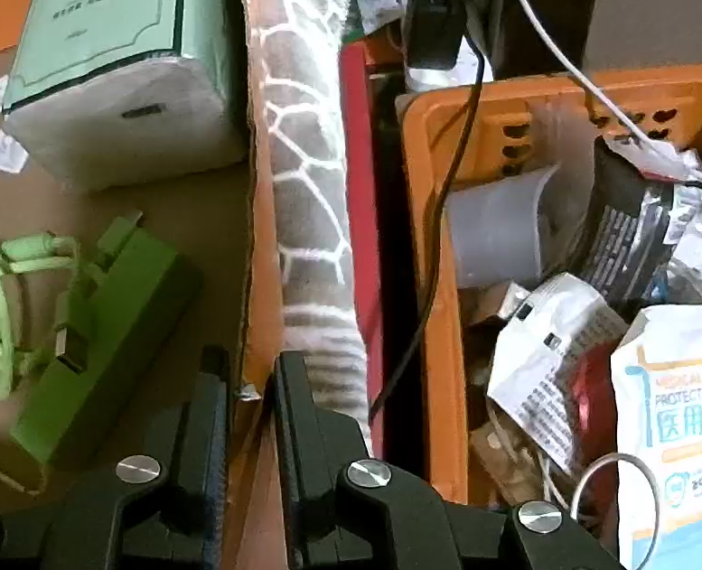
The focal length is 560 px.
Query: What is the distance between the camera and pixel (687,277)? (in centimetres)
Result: 27.9
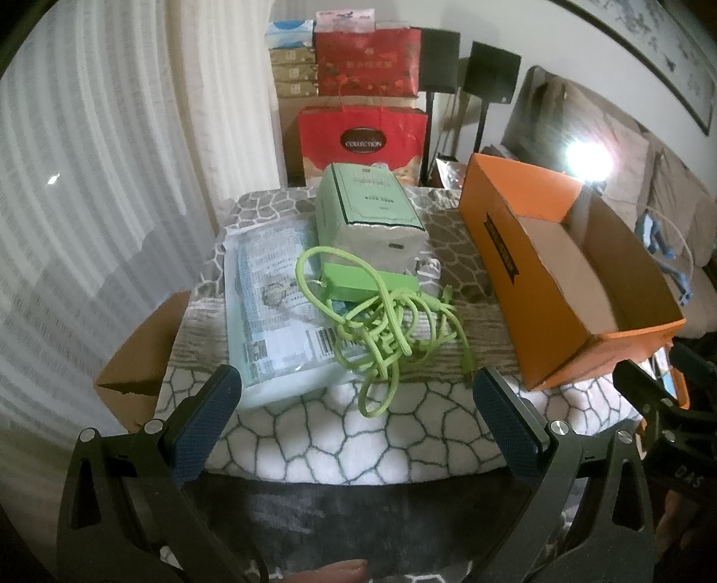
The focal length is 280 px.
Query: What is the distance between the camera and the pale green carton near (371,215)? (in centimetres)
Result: 24.2
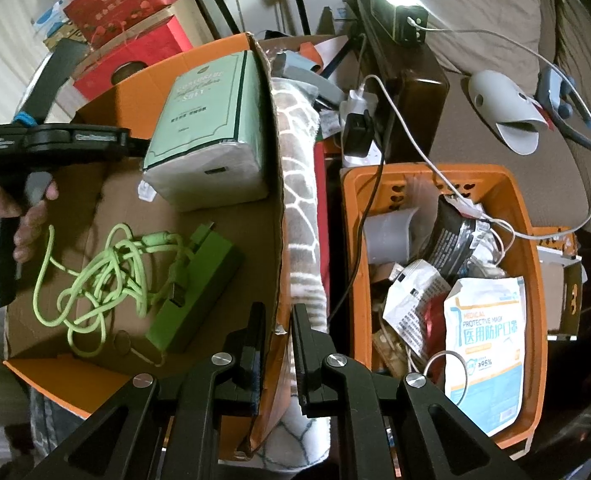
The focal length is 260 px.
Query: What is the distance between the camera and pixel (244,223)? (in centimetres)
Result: 20.8
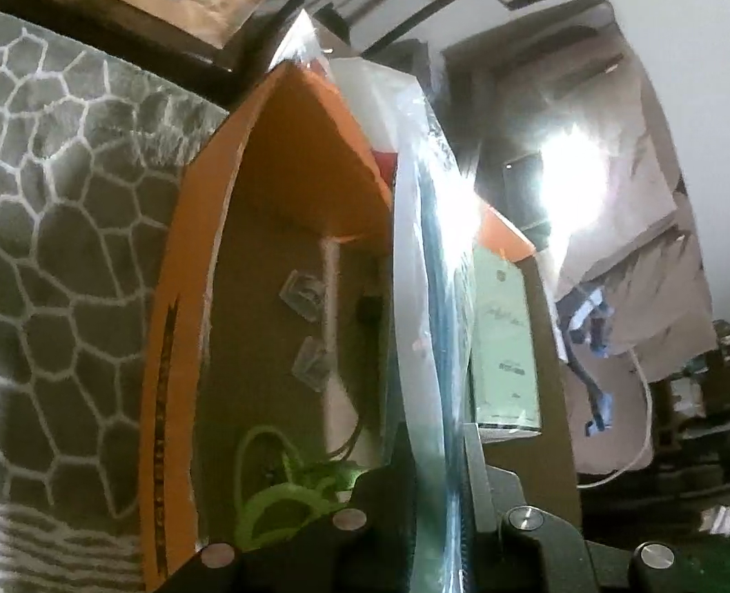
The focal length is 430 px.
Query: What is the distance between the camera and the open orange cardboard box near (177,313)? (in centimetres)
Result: 13.6
